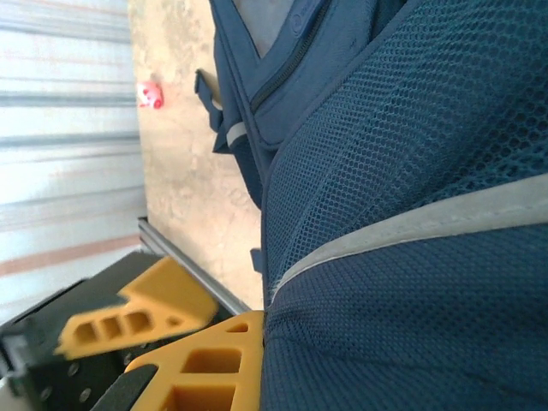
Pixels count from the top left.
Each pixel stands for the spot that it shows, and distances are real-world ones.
measured distance the point at (5, 224) to the point at (174, 327) ... 582mm
viewer distance to the point at (430, 308) ... 61mm
sensor-to-point at (70, 179) distance ... 594mm
the point at (174, 327)/the point at (408, 299) closer to camera ... the point at (408, 299)
viewer distance to the point at (129, 50) ... 588mm
